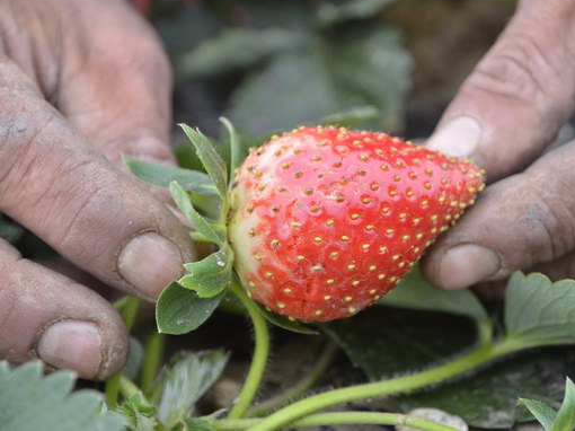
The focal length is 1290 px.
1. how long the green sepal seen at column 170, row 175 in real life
About 20 mm
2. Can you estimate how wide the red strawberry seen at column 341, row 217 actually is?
About 37 mm
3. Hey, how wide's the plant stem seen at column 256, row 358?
About 3 mm
